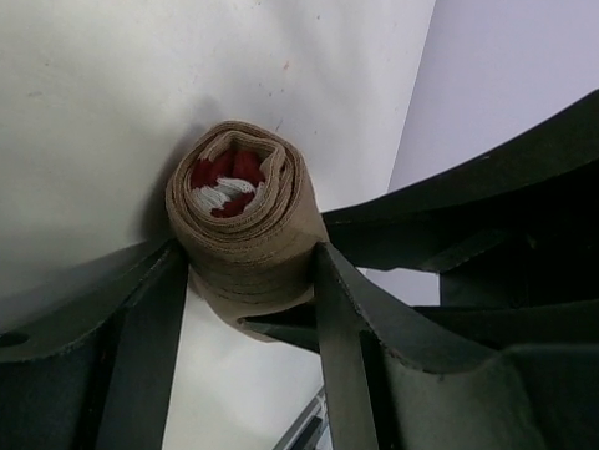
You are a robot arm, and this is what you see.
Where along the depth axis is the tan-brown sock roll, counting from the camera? 128mm.
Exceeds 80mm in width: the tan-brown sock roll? No.
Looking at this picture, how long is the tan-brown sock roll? 59mm.
